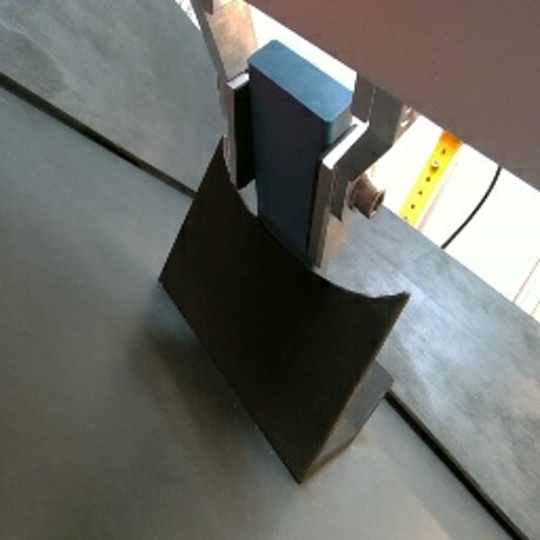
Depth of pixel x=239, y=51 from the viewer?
~12.8 cm.
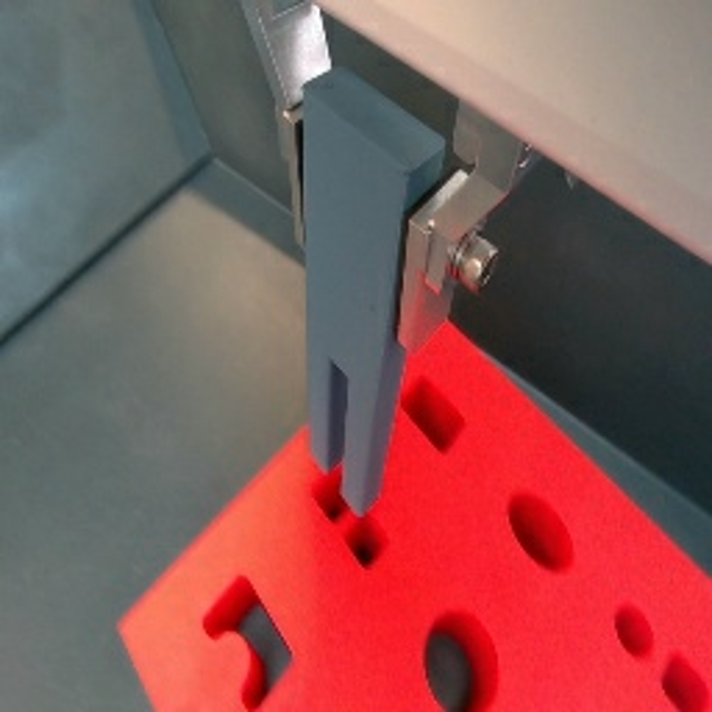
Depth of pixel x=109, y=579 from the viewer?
~26.5 cm.
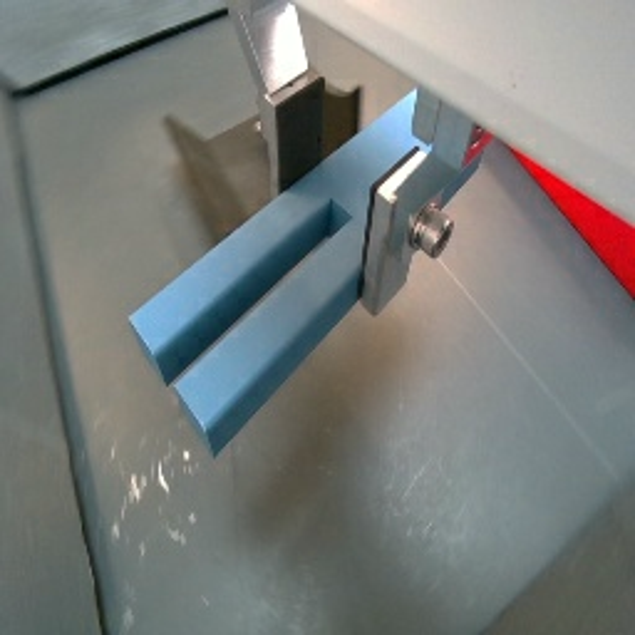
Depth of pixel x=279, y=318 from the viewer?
~12.5 cm.
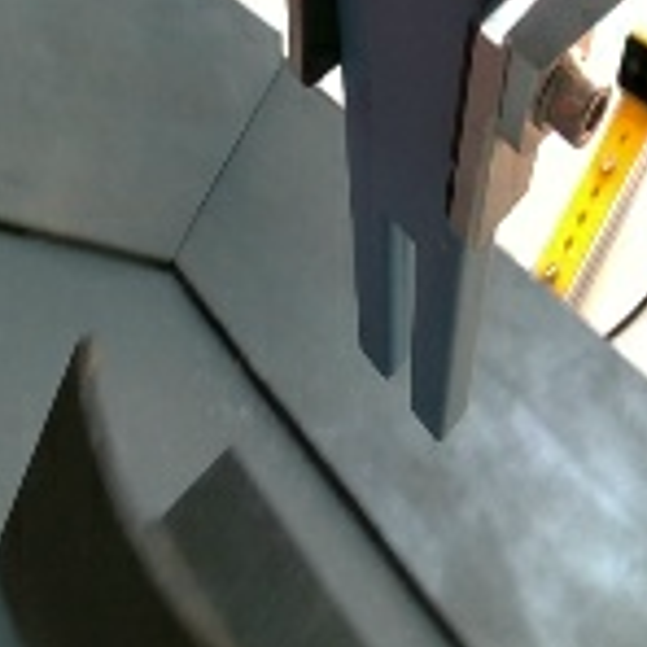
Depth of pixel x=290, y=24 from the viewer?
~14.5 cm.
